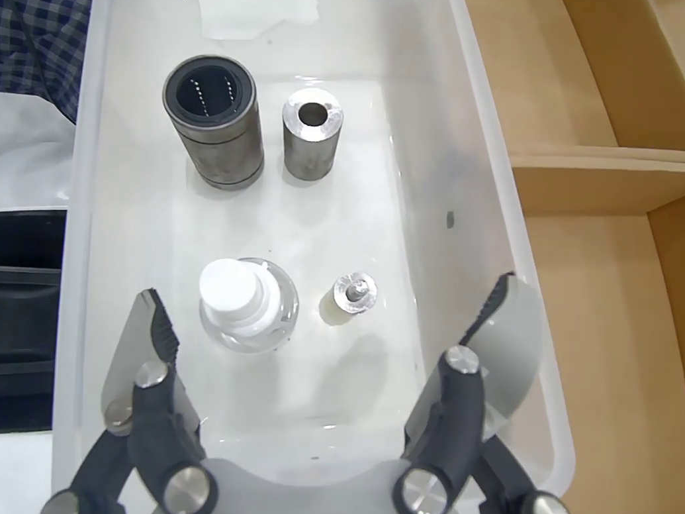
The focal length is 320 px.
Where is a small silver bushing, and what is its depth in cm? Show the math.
Location: (312, 114)
Endpoints: (312, 88), (312, 180)
Size in the image = 180 - 88 = 92 px
True size ≈ 5.9 cm
Distance from the camera = focal length × true size / size in the image = 320 × 5.9 / 92 = 20.5 cm
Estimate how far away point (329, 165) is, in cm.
22.8
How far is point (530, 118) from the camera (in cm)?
26.3
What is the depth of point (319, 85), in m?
0.26
